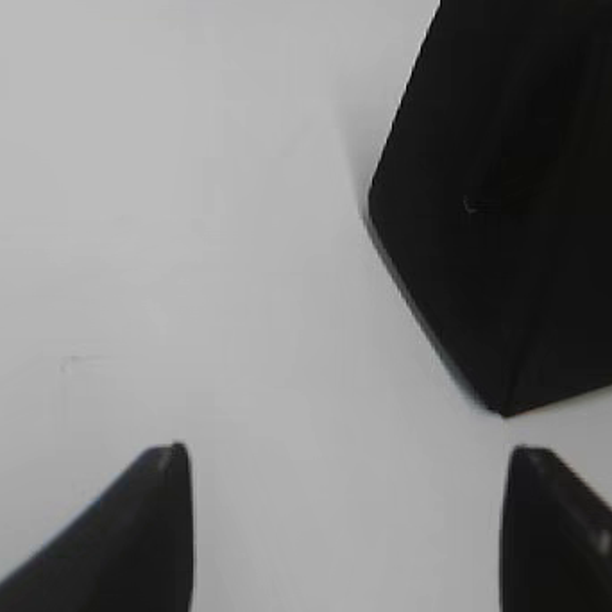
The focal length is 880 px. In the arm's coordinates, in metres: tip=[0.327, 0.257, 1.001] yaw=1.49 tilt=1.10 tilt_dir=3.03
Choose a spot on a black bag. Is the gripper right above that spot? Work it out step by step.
Black bag: at (544, 212)
Where the gripper would land: below the image
Gap right in the image ~ 0.084 m
Gap up in the image ~ 0.188 m
Image right, in the arm's axes = (cos(yaw), sin(yaw)) = (cos(1.49), sin(1.49)) = (0.081, 0.997)
Image up, in the arm's axes = (-sin(yaw), cos(yaw)) = (-0.997, 0.081)
Move = gap right * image right + gap up * image up = 0.084 * (0.081, 0.997) + 0.188 * (-0.997, 0.081) = (-0.181, 0.099) m
Goal = tip + move = (0.327, 0.257) + (-0.181, 0.099) = (0.146, 0.356) m
Length of the move = sqrt((-0.181)**2 + 0.099**2) = 0.206 m
Lined up (within 0.02 m)? 0.206 >= 0.02, so no
